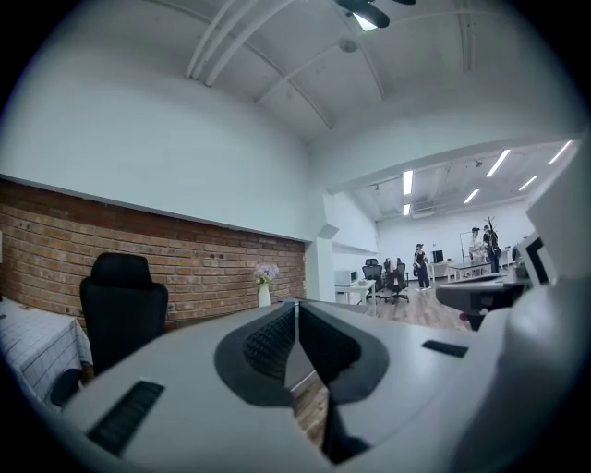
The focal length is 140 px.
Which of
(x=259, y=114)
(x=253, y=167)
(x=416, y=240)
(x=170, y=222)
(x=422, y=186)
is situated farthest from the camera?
(x=416, y=240)

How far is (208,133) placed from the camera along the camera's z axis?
865 mm

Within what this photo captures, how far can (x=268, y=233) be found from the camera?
1.25 metres

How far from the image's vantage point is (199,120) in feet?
2.62

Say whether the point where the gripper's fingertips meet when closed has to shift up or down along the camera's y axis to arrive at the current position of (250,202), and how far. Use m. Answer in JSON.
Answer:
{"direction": "up", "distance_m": 0.332}

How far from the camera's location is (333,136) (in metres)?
1.80

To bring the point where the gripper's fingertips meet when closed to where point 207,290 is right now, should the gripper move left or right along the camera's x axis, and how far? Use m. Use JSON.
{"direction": "left", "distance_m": 0.633}

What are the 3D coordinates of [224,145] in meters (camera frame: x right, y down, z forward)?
(-0.593, -0.763, 0.981)

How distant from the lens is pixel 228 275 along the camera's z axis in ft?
3.30

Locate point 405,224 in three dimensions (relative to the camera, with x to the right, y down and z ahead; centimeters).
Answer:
(472.6, -47.3, 505.9)

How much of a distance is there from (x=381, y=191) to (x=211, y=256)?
180.20 inches

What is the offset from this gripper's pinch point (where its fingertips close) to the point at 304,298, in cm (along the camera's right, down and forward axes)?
(9.2, 65.6, 138.1)

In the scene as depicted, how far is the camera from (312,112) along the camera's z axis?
5.131 ft

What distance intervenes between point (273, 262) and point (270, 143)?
1.34 metres

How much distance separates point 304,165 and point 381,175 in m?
1.07

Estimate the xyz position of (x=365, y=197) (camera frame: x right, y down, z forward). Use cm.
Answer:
(222.2, -123.6, 409.0)

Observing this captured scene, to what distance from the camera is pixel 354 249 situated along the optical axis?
10.800 feet

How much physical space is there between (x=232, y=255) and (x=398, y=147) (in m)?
2.05

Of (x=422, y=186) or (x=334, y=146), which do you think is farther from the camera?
(x=422, y=186)

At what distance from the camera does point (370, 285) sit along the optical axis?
195.2 centimetres

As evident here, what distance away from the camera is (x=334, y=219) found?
72.70 inches

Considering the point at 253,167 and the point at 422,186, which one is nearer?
the point at 253,167

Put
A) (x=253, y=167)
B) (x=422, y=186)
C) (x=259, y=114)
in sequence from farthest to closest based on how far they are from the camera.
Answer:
(x=422, y=186), (x=259, y=114), (x=253, y=167)

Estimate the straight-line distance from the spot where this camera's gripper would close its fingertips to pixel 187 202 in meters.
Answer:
0.96

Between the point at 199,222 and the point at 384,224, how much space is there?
6.66 meters

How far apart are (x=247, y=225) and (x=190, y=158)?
0.65m

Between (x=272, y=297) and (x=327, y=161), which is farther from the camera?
(x=327, y=161)
